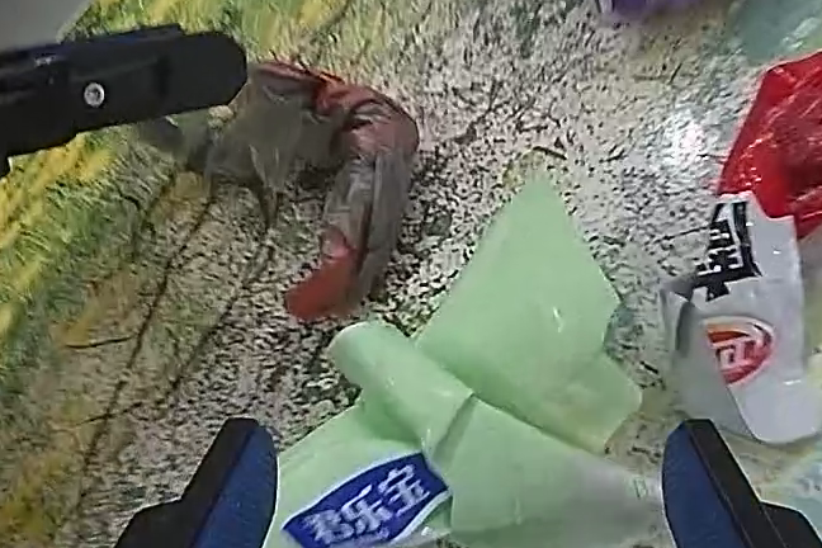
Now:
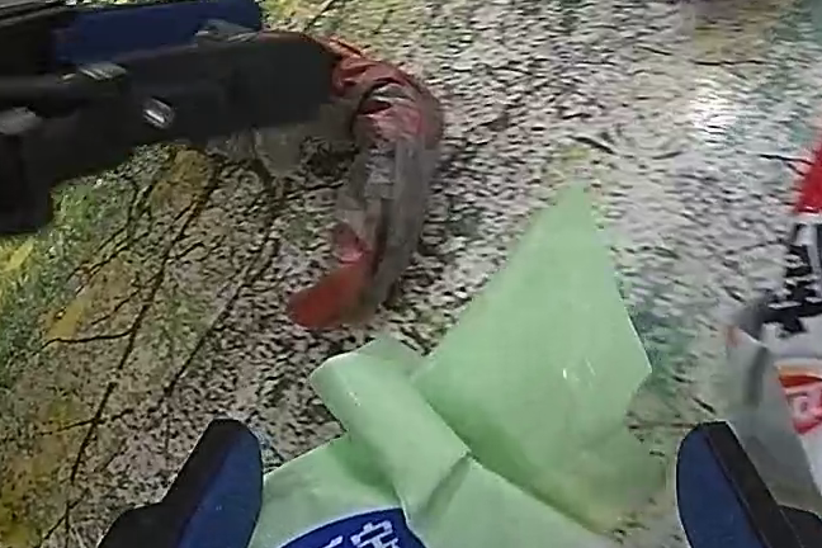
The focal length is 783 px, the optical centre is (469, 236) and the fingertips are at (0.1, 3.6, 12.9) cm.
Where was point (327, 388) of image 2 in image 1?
[344, 353]
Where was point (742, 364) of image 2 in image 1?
[673, 321]
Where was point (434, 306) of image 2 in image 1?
[412, 296]
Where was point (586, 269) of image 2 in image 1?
[557, 237]
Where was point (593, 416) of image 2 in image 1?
[577, 350]
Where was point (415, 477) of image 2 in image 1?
[431, 421]
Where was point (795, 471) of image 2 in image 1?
[728, 415]
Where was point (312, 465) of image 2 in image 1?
[328, 431]
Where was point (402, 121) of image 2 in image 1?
[381, 136]
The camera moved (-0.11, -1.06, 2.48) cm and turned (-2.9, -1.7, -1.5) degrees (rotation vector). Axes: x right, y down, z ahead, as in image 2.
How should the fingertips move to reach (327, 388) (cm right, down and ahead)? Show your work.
Match in image 1: (344, 353)
Lens distortion: small
Corrected for the turn = (344, 353) rotated by (2.9, 1.7, 1.5) degrees = (366, 309)
Parallax in y = 309 - 388 = -79 px
Pixels from centre = 309 - 236 = 73 px
Depth = (focal length * move down - pixels from centre * move ahead) / parallax = (783 * (-1.06) - 73 * 2.48) / (-79) = (-829.98 - 181.04) / (-79) = -1011.02 / (-79) = 12.8 cm
Right of the camera = (x - centre x) * depth / focal length = (327 - 469) * 12.8 / 783 = -2.3 cm
Down from the camera = (y - centre y) * depth / focal length = (388 - 236) * 12.8 / 783 = 2.5 cm
Offset = (right, down, depth) - fingertips = (-2.3, 2.5, 12.8) - (0.1, 3.6, 12.9) = (-2.4, -1.1, -0.1) cm
Between the fingers? maybe
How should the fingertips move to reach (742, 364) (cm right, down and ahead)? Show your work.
Match in image 1: (673, 321)
Lens distortion: small
Corrected for the turn = (673, 321) rotated by (2.9, 1.7, 1.5) degrees = (695, 287)
Parallax in y = 287 - 364 = -77 px
Pixels from centre = 287 - 236 = 51 px
Depth = (focal length * move down - pixels from centre * move ahead) / parallax = (783 * (-1.06) - 51 * 2.48) / (-77) = (-829.98 - 126.48) / (-77) = -956.46 / (-77) = 12.4 cm
Right of the camera ≈ 4.6 cm
Down from the camera ≈ 2.1 cm
Offset = (right, down, depth) - fingertips = (4.6, 2.1, 12.4) - (0.1, 3.6, 12.9) = (4.5, -1.5, -0.5) cm
Between the fingers? maybe
